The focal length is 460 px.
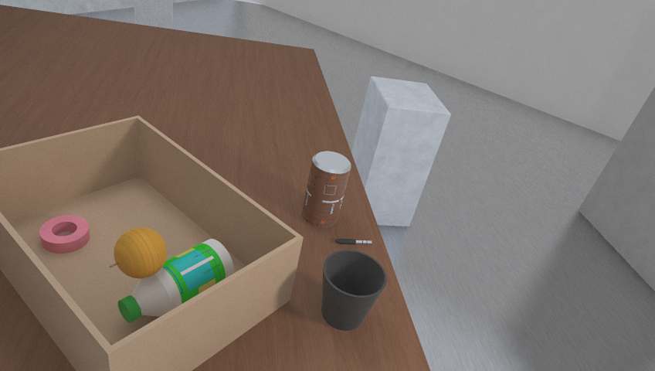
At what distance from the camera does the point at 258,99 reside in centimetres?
118.9

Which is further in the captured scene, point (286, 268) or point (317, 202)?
point (317, 202)

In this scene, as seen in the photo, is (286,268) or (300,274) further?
(300,274)

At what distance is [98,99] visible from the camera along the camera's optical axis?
1030 millimetres

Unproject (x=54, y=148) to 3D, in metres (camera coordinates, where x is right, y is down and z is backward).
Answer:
(-0.402, -0.055, -0.677)

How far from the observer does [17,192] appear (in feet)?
2.19

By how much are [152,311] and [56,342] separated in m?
0.11

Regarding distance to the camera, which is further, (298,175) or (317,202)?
(298,175)

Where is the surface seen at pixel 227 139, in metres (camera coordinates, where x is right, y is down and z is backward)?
(-0.216, -0.099, -0.994)

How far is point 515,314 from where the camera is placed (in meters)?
1.74

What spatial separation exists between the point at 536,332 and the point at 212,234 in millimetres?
1419

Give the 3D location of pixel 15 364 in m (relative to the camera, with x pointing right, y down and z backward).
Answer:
(-0.346, 0.198, -0.510)

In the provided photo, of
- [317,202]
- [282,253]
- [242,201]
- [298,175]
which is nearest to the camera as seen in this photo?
[282,253]

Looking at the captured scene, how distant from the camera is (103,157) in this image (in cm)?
74.8

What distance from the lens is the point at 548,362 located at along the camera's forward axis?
5.170 ft

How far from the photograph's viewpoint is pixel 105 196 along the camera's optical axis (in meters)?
0.76

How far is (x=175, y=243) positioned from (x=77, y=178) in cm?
19.5

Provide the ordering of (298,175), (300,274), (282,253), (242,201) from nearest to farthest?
1. (282,253)
2. (242,201)
3. (300,274)
4. (298,175)

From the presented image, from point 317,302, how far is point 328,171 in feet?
0.67

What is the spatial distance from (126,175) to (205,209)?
0.619 ft

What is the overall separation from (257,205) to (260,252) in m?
0.07

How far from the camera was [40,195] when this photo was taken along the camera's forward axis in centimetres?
69.7

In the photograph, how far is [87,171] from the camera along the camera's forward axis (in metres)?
0.74
